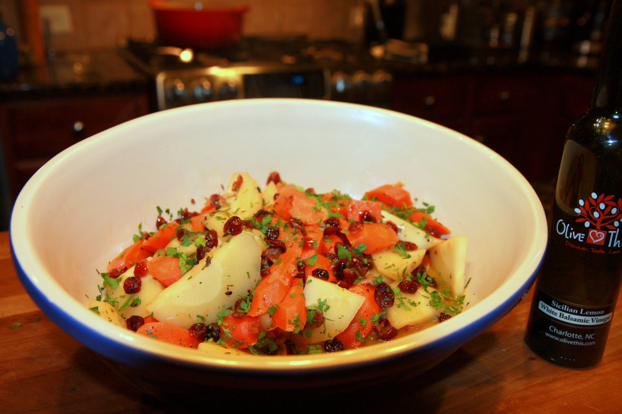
<question>I'd like the real length of the parsnip piece seen at (x=211, y=283), please. Reply in plain English.</question>
<answer>Somewhere around 0.071 meters.</answer>
<question>How far do you reckon the parsnip piece seen at (x=211, y=283) is from the cooked carrot slice seen at (x=274, y=284)? Reply in plain English.</question>
<answer>Straight line: 0.036 meters.</answer>
<question>How long is the braised vegetable dish seen at (x=287, y=271) in actual size? Reply in plain English.</question>
<answer>It comes to about 0.229 meters.</answer>
<question>From the camera, how far is the cooked carrot slice seen at (x=274, y=284)? Reply in plain English.</question>
<answer>It's 0.399 meters away.</answer>
